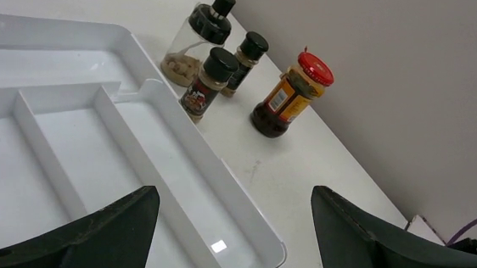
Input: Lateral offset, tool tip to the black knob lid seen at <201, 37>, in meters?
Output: My estimate is 0.053 m to the left.
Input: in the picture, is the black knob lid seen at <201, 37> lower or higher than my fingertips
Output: In the picture, the black knob lid seen at <201, 37> appears higher than the fingertips.
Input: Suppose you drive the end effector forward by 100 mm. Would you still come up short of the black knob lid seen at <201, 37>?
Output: yes
